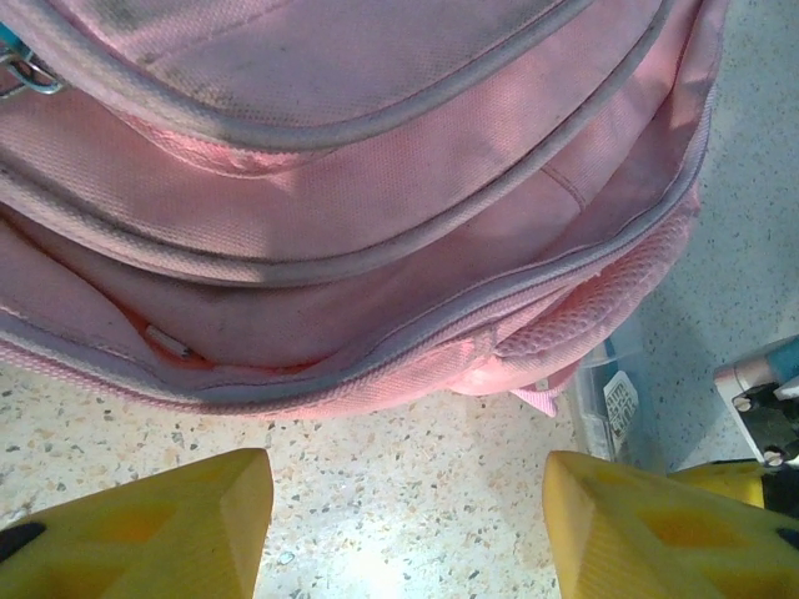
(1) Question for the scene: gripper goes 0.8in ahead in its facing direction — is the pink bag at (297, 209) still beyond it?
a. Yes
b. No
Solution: a. Yes
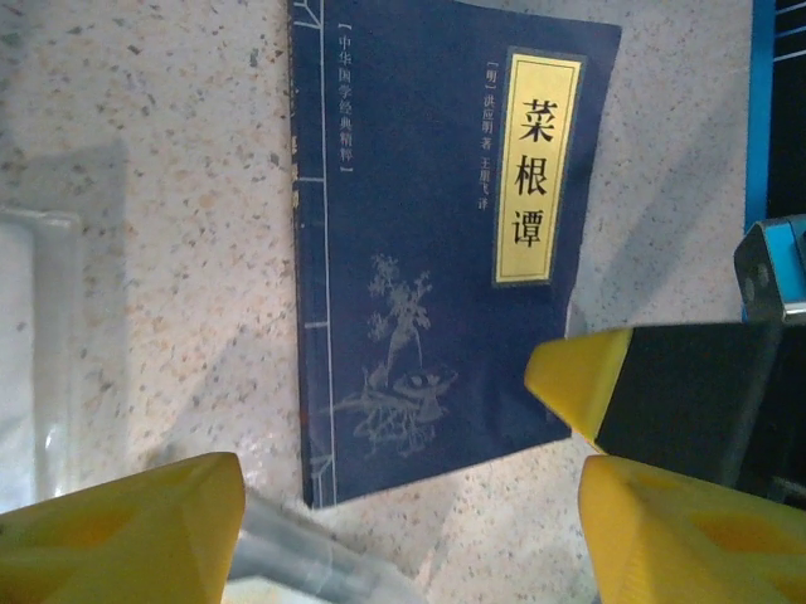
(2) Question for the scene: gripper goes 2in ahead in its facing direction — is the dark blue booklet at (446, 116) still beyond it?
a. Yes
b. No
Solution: a. Yes
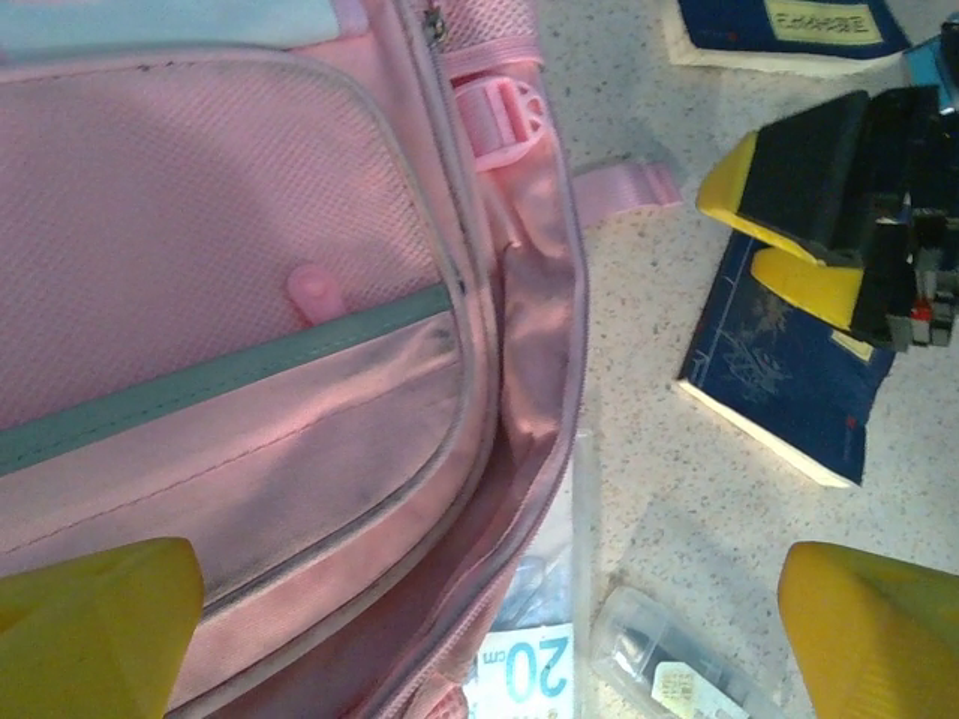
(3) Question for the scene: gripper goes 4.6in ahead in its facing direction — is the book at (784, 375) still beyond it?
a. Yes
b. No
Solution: a. Yes
